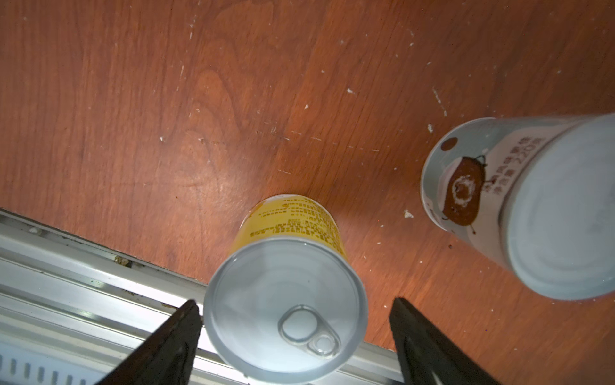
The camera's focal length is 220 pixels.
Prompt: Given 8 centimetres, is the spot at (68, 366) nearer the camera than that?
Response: No

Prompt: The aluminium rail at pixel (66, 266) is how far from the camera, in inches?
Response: About 6.4 inches from the camera.

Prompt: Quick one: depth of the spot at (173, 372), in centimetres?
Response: It's 7.9 centimetres away.

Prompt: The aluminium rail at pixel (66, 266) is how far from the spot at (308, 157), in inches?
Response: About 7.7 inches.

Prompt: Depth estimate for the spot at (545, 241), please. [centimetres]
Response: About 8.8 centimetres.

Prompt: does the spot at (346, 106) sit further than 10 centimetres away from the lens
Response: Yes

